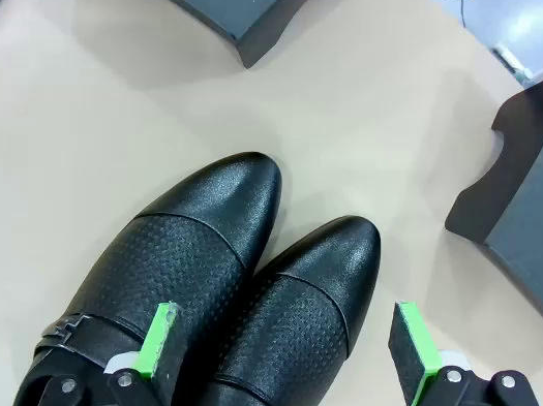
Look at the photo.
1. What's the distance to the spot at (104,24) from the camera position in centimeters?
Around 26.6 cm
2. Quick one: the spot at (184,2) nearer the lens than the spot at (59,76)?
Yes
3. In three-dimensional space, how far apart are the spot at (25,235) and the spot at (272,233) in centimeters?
Around 18.4 cm
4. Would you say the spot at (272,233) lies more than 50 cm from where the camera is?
No
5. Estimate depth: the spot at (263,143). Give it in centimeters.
Around 27.0 cm
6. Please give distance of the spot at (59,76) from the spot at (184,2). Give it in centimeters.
Around 12.1 cm
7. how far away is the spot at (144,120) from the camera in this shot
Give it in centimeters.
Around 26.0 cm
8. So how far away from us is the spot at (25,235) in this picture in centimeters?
Around 23.4 cm
